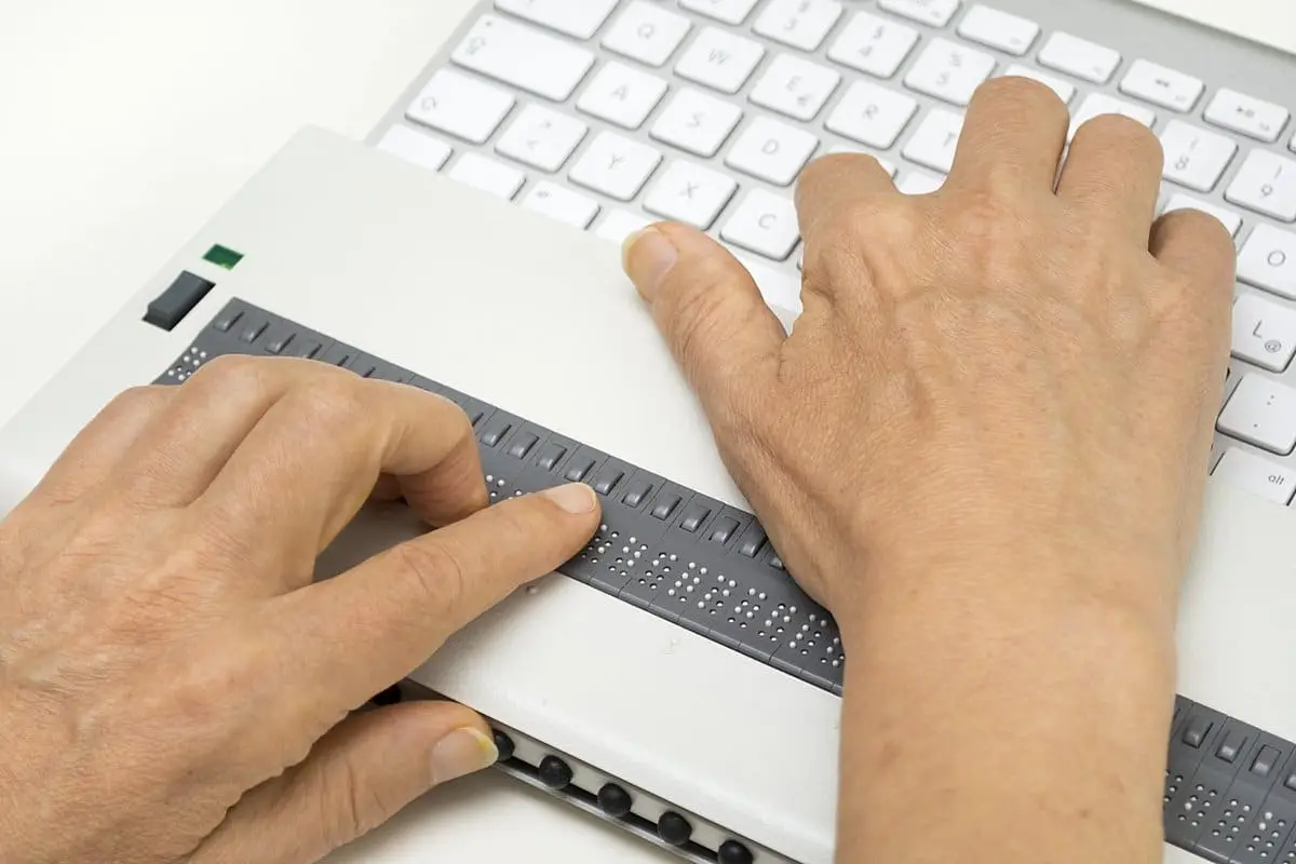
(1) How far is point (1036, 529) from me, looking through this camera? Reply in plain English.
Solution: Around 15.6 inches.
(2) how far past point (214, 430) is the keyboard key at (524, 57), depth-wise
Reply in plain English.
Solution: Approximately 4.5 inches.
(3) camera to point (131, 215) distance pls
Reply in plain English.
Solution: Looks like 20.8 inches.
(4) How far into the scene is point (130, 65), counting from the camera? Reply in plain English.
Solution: Roughly 21.9 inches.
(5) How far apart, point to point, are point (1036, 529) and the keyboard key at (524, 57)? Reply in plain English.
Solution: Approximately 7.5 inches.
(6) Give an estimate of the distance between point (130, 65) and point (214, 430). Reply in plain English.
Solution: Around 6.7 inches.
